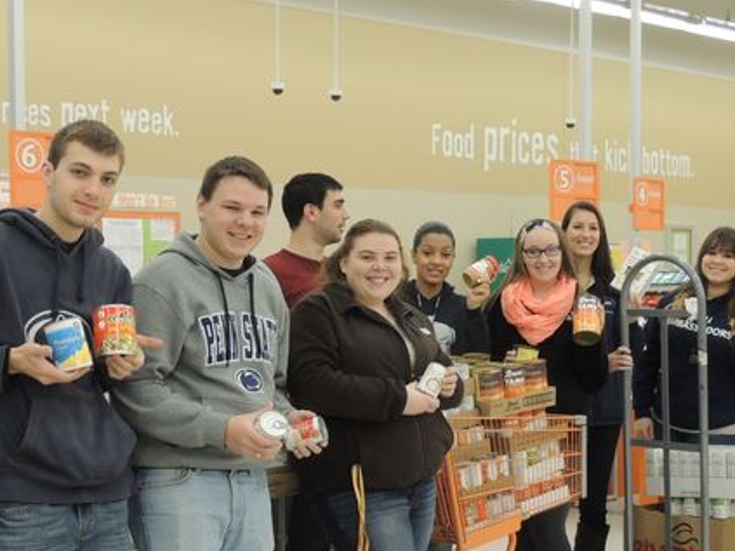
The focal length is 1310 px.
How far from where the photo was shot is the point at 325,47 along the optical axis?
13.0 m

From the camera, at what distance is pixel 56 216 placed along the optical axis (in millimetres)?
3074

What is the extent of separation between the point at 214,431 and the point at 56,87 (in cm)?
837

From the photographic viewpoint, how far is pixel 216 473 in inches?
126

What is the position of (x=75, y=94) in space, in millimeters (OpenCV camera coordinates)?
(-2421, -1493, 11044)

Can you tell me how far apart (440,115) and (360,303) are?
34.6 ft

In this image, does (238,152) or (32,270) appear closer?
(32,270)

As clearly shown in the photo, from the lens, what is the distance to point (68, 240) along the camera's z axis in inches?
122

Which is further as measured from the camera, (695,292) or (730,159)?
(730,159)

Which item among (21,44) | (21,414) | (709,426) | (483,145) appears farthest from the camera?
(483,145)

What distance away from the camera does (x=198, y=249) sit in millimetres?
3307

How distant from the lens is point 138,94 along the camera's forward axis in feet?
37.7

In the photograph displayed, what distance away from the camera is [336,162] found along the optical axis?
13.0m

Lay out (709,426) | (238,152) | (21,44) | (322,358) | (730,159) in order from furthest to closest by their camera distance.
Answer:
(730,159)
(238,152)
(21,44)
(709,426)
(322,358)

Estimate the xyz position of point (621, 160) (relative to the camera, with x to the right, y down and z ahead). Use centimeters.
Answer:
(314, -142, 1624)

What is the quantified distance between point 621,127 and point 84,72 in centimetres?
738

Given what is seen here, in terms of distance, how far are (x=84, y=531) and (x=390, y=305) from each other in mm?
1196

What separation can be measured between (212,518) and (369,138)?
10319 mm

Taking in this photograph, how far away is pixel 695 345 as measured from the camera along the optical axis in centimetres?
525

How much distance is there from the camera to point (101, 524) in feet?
10.0

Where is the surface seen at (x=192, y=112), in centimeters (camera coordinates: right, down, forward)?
(-156, -145, 1184)

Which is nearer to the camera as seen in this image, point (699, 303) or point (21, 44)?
point (699, 303)

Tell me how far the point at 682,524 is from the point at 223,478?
2.59m
